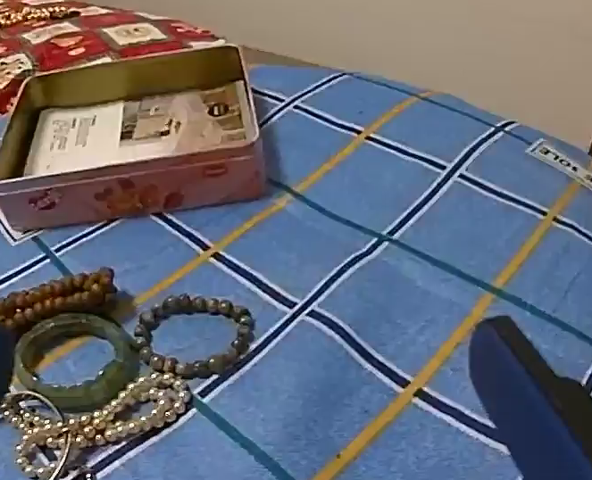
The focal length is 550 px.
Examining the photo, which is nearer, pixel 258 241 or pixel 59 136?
pixel 258 241

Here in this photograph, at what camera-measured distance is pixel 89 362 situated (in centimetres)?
28.9

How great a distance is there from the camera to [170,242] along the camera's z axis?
0.36 meters

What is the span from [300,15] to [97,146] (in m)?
1.26

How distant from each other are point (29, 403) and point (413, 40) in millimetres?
1338

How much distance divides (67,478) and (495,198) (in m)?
0.31

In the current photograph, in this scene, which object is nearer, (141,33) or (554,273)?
(554,273)

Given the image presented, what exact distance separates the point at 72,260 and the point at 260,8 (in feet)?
4.75

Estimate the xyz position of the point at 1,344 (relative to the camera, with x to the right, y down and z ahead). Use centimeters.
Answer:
(-5.6, 2.2, 9.5)

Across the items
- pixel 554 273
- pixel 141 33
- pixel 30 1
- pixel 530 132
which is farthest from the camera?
pixel 30 1

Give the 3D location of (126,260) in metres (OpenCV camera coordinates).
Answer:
(-0.110, 0.015, 0.347)

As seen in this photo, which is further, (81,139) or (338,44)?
(338,44)

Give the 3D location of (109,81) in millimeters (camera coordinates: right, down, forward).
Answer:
(-168, -142, 459)

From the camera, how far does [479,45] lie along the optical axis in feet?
4.13

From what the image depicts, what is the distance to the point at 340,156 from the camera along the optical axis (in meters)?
0.41

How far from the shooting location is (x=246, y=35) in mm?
1701

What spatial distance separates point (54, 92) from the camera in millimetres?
453

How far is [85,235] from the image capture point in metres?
0.37

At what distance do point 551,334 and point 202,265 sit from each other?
0.21m

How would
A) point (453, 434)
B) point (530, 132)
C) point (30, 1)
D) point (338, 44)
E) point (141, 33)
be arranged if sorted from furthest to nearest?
point (338, 44) > point (30, 1) > point (141, 33) > point (530, 132) > point (453, 434)

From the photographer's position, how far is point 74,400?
0.26 m

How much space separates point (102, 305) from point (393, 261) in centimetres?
17.8

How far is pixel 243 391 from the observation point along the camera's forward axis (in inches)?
10.76
